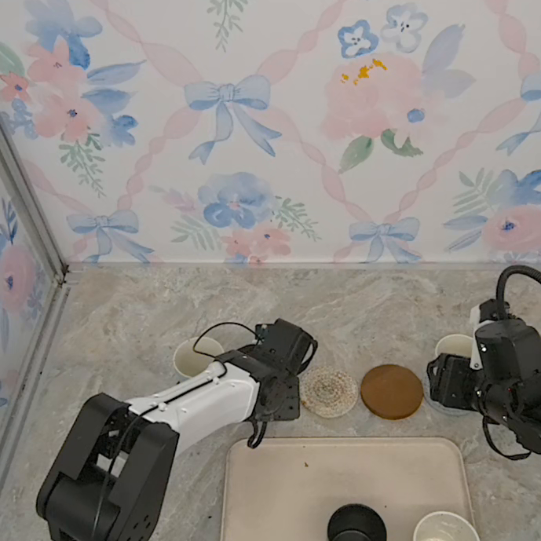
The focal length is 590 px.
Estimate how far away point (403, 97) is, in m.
0.983
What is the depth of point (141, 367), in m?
1.078
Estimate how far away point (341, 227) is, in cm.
119.7
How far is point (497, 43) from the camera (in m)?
0.915
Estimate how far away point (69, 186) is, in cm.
110.5
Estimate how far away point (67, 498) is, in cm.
51.2
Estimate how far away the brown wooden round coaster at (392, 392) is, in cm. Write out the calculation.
Endpoints: (372, 372), (412, 413)
Actual size ≈ 10.0 cm
Size in pixels = √((412 − 372)² + (413 − 372)²) = 57 px
Depth = focal length × actual size ÷ size in pixels = 590 × 10.0 ÷ 57 = 103.5 cm
